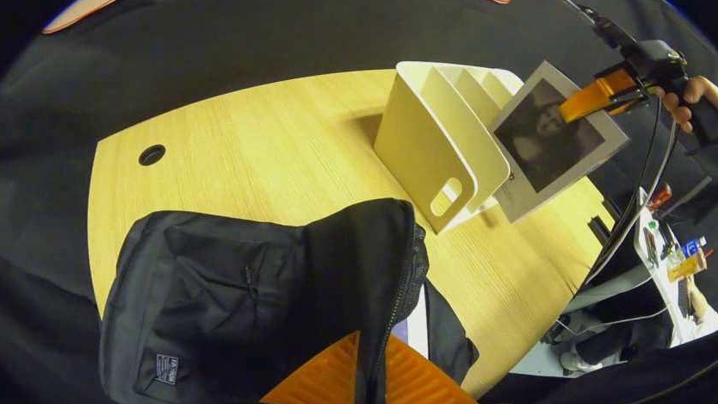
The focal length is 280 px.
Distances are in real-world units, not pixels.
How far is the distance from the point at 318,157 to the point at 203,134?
0.24 metres

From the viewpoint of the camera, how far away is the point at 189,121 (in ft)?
1.58

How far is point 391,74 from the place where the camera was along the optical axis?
71.4cm

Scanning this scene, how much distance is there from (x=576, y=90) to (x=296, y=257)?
1.435 feet

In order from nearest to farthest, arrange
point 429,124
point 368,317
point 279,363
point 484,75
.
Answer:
point 368,317
point 279,363
point 429,124
point 484,75

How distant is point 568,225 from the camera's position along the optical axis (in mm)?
514

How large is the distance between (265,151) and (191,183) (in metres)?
0.14

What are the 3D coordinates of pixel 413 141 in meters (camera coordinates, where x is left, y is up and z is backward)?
(-0.081, 0.104, -0.400)

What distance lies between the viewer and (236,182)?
41.6cm

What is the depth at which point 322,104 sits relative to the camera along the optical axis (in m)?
0.57

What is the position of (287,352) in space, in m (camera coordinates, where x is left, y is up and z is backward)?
(0.081, -0.184, -0.252)

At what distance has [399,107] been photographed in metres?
0.40

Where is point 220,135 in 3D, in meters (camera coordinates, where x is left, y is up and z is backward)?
(0.264, 0.151, -0.469)

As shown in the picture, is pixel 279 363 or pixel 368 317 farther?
pixel 279 363

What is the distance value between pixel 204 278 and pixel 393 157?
0.36 meters

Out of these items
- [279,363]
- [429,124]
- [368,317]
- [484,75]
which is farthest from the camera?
[484,75]

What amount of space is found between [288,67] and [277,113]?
16.4 centimetres

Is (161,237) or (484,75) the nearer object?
(161,237)

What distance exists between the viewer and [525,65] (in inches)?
31.77

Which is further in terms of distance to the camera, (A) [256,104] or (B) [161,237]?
(A) [256,104]

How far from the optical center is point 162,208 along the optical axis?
363 millimetres

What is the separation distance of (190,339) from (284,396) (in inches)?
9.91

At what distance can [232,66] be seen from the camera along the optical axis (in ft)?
1.62
